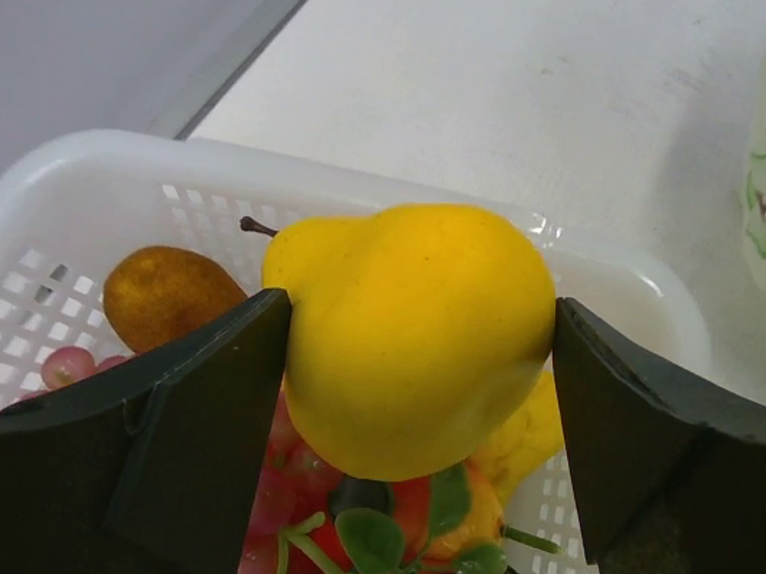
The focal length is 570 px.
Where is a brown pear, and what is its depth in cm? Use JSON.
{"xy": [163, 296], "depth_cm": 23.2}
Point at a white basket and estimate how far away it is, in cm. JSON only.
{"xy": [124, 156], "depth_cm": 22.1}
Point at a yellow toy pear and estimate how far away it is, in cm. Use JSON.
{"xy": [413, 325], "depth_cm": 11.6}
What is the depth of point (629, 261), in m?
0.208
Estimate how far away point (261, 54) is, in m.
0.379
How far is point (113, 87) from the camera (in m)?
0.319
